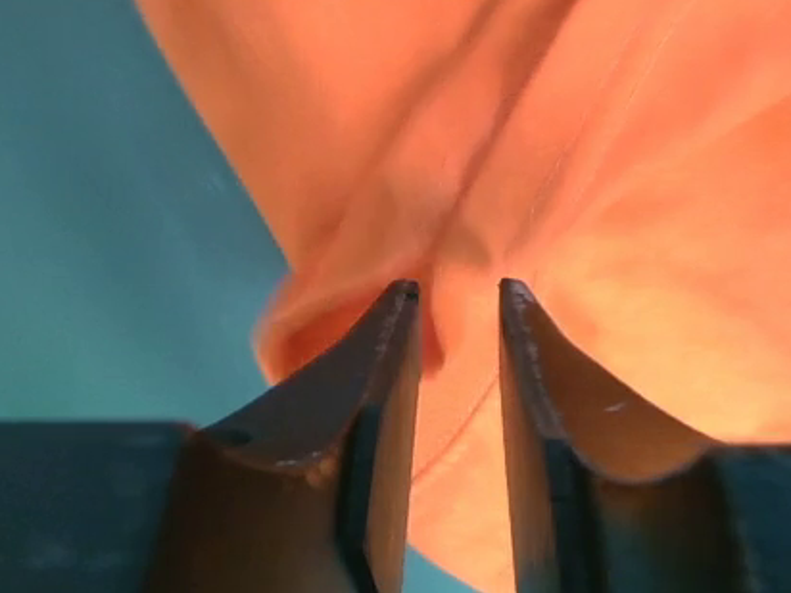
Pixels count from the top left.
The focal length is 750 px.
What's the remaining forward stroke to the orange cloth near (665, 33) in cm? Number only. 4.0
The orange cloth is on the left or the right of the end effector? right
